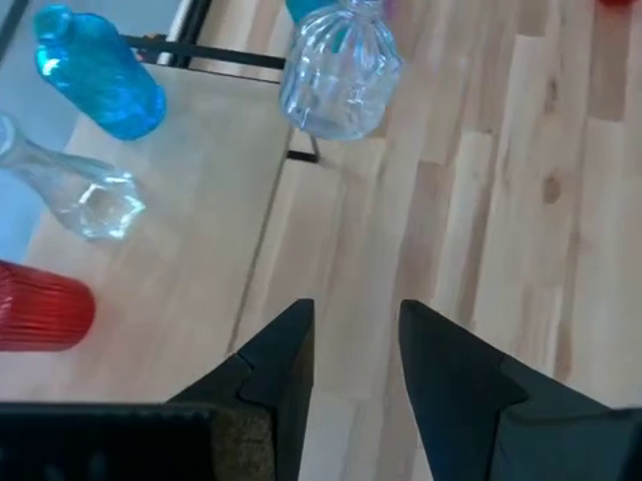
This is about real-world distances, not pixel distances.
the point at column 157, row 79 to the point at column 395, row 384 straight line ... 37.9 centimetres
the point at column 395, row 384 to the point at column 526, row 378 depth separation ... 38.3 centimetres
spatial distance the point at column 526, row 378 to the point at column 245, row 266 ... 29.5 centimetres
distance to the point at column 276, row 297 minus distance to the point at column 245, row 266 ... 14.0 centimetres
est. distance the point at column 276, row 297 to the point at column 456, row 40 ... 39.3 centimetres
the point at column 18, row 313 depth value ... 26.9 centimetres
depth separation the point at column 157, row 79 to the point at column 456, row 40 ... 15.0 centimetres
